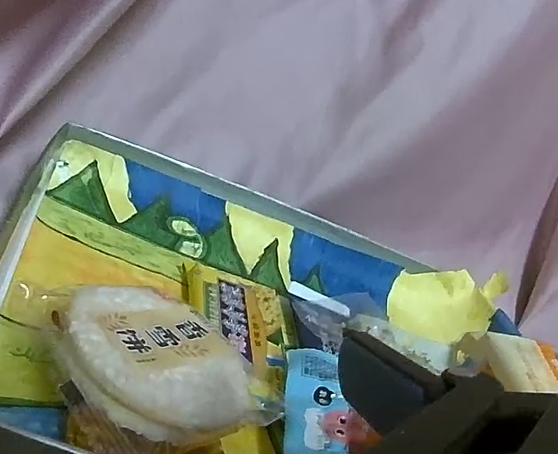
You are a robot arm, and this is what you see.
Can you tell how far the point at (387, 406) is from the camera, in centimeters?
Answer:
I'd estimate 12.1 centimeters.
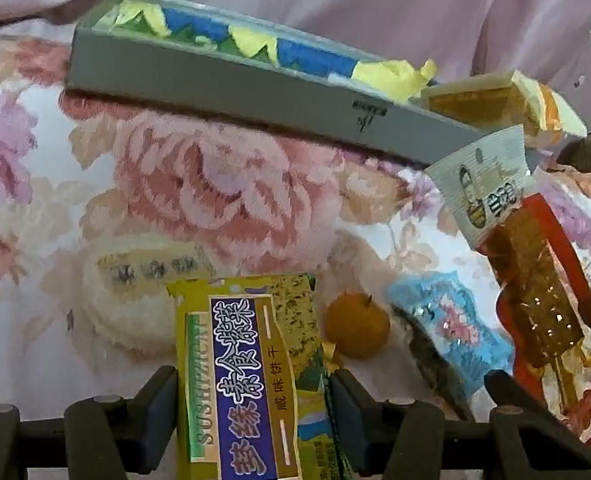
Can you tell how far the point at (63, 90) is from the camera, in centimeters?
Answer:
I'd estimate 25.9 centimeters.
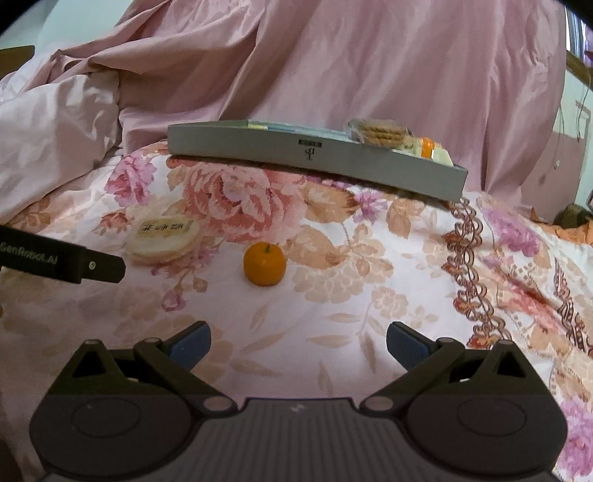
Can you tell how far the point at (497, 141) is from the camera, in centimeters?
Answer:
I'd estimate 47.3 centimeters.
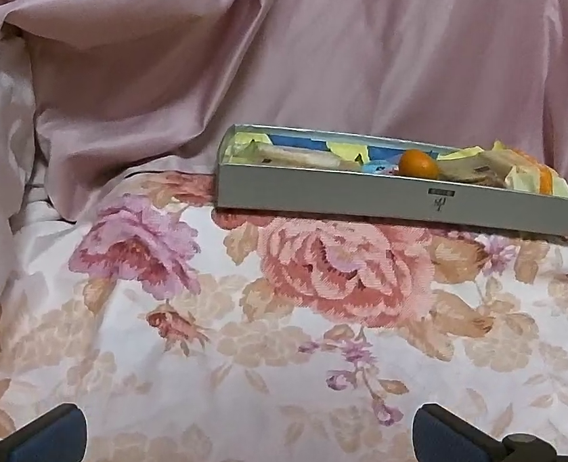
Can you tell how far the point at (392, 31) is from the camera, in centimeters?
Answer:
I'd estimate 64.1 centimeters.
